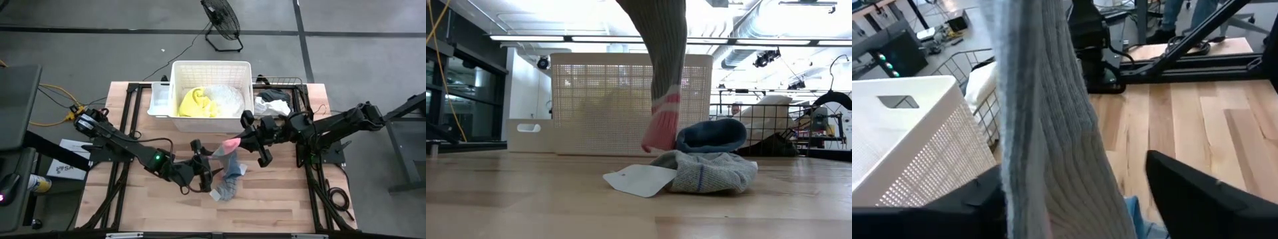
Query: For this photo, is the point at (x=1256, y=30) or the point at (x=1120, y=67) closer to the camera?
Result: the point at (x=1120, y=67)
Query: Pick the nearer of the point at (x=865, y=54) and the hanging sock seen at (x=1050, y=136).
Result: the hanging sock seen at (x=1050, y=136)
Query: So is the point at (x=1214, y=43) further from the camera than 0.5m, would you say?
Result: yes
Query: How far is the point at (x=1230, y=6) from me, looking through this camera?
Result: 0.40m
